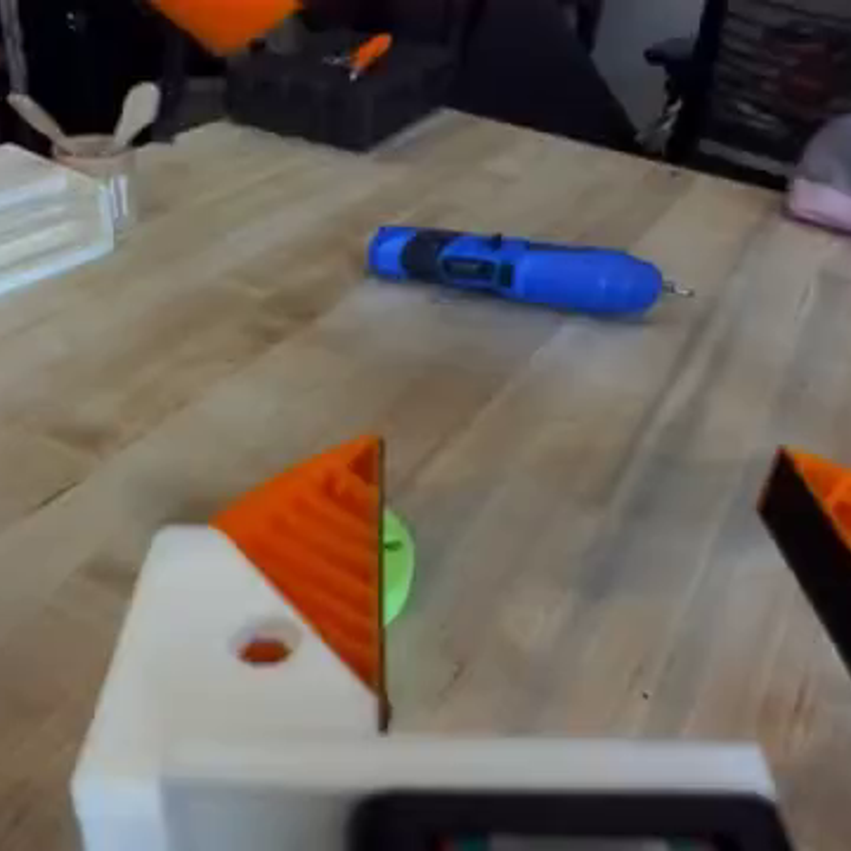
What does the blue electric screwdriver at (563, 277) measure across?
42 mm.
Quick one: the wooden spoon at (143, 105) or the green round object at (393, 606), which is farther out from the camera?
The wooden spoon.
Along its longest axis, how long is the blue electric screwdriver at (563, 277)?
245 mm.
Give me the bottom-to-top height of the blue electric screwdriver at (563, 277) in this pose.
42 mm.
